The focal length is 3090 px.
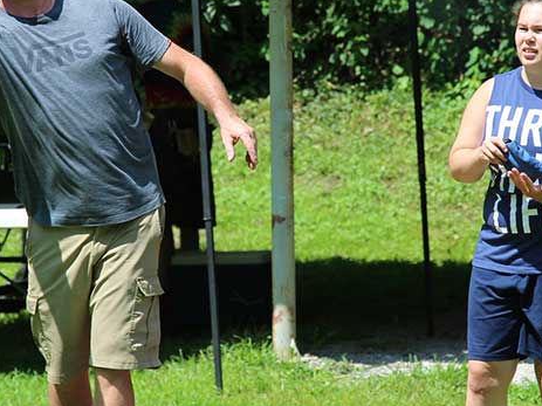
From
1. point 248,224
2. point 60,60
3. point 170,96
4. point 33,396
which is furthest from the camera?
point 248,224

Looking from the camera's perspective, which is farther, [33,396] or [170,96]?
[170,96]

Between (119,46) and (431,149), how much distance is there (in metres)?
20.2

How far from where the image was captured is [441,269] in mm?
22212

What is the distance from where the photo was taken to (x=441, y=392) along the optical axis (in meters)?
13.3

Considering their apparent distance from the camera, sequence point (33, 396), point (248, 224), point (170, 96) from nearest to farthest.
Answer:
1. point (33, 396)
2. point (170, 96)
3. point (248, 224)

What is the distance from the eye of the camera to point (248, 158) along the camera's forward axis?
7.95 m

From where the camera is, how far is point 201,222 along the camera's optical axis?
1819cm

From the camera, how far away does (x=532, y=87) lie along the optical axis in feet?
28.6

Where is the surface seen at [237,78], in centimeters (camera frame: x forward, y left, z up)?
(3101, 34, 125)

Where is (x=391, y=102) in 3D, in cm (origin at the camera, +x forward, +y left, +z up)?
(3027, -118, 99)

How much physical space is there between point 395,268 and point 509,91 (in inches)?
533

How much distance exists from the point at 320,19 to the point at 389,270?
936cm

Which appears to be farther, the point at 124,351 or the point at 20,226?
the point at 20,226

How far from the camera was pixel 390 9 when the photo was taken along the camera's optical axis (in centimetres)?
3002

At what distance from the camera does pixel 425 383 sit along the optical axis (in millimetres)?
13603

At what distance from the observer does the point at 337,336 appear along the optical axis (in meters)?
16.8

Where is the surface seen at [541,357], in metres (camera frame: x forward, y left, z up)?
(8.60, -0.75, -0.43)

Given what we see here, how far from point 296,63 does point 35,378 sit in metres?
16.9

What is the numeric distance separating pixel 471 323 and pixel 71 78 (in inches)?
53.2

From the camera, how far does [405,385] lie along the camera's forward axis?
13533 mm

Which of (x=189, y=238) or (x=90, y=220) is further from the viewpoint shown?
(x=189, y=238)

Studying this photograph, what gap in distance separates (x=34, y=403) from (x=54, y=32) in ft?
16.5
